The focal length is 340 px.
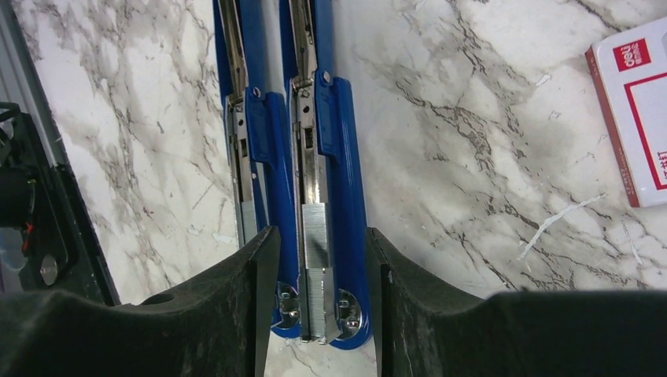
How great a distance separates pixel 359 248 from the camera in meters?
0.182

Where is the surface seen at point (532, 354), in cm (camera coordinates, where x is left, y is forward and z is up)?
(-1.8, 3.1, -1.5)

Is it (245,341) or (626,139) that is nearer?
(245,341)

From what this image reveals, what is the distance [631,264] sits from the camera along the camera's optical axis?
0.137 meters

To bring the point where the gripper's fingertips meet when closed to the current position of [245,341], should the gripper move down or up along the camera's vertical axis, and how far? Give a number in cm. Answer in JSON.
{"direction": "down", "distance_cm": 2.2}

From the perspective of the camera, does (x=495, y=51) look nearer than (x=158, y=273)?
Yes

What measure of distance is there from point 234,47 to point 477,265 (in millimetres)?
186

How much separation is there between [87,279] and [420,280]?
357 millimetres

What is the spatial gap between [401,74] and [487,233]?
0.094 m

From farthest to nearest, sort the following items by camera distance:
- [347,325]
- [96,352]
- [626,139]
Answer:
1. [347,325]
2. [626,139]
3. [96,352]

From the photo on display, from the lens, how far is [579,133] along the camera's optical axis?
0.147 m

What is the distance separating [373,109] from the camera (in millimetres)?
191

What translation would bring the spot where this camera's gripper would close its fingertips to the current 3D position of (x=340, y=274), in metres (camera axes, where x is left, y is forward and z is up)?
(-0.008, 0.033, -0.026)

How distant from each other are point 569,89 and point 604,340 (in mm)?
153

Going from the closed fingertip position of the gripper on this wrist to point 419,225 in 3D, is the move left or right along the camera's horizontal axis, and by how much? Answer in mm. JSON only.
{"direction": "right", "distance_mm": 49}

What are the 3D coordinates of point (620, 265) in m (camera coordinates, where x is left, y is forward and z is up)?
(-0.117, 0.139, -0.031)

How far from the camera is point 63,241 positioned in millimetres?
329

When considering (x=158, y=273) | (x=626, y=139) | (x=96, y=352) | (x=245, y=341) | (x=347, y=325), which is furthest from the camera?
(x=158, y=273)

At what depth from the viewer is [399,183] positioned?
0.183 m

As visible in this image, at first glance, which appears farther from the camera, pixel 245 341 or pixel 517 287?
pixel 517 287

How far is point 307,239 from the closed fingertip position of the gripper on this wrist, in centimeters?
2.3

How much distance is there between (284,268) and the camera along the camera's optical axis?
19.7 centimetres

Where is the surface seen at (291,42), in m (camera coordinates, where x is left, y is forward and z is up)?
(0.024, 0.188, 0.082)

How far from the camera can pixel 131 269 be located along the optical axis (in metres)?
0.291

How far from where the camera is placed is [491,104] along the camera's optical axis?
163 millimetres

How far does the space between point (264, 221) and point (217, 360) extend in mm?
123

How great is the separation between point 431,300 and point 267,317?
6.9cm
